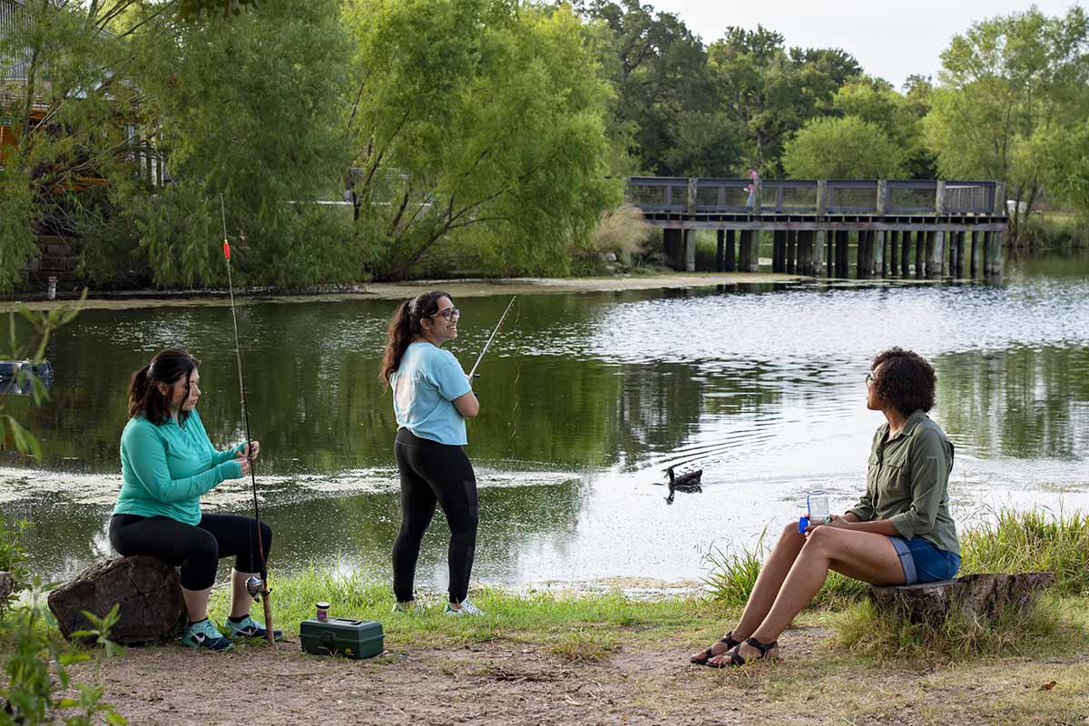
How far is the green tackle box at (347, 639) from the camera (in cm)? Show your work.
Endpoints: (299, 635), (383, 641)
Real size ~ 32.6 cm
Size in the image = sqrt((383 - 299)**2 + (641 - 635)**2) = 84 px
Focal length ~ 1410 px
Distance = focal length * real size / size in the image = 1410 * 32.6 / 84 = 547.2 cm
